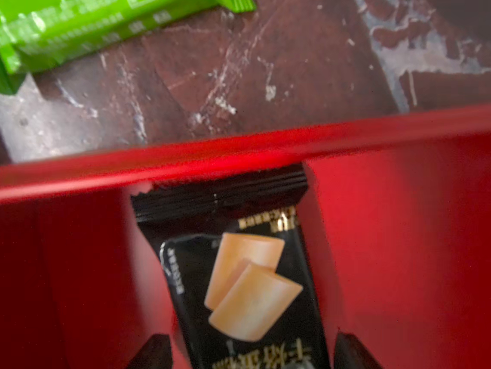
Along where the gripper points, the separation between its tips and the black DRYCAKE packet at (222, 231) is 0.8 centimeters.
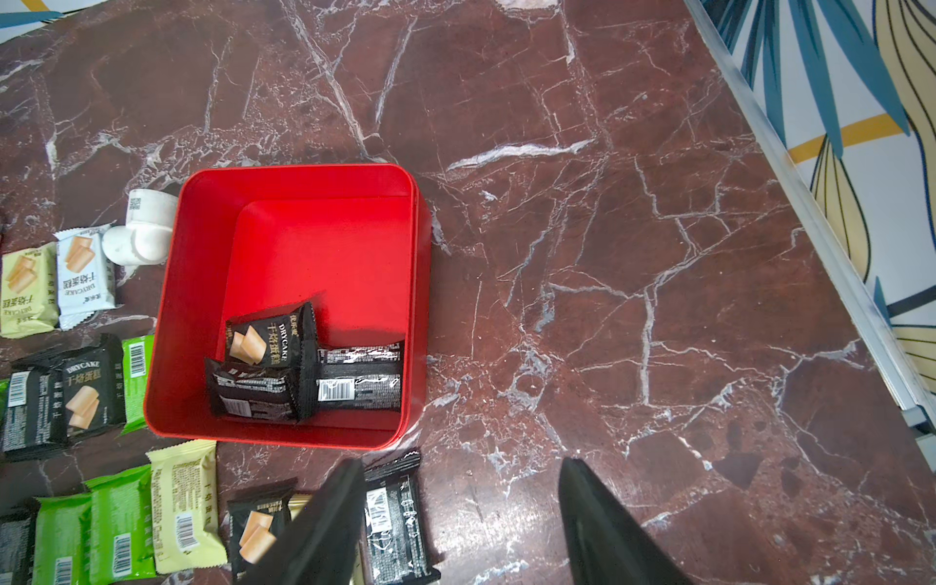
Along where the gripper points, the separation between its tips and the black packet at (395, 527) is 7.8 centimeters.
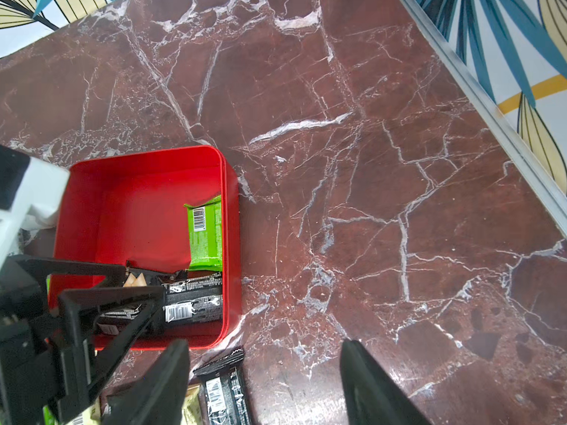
Along where the gripper points, the separation between its tips and the green packet at (203, 216) is 19.4 centimeters.
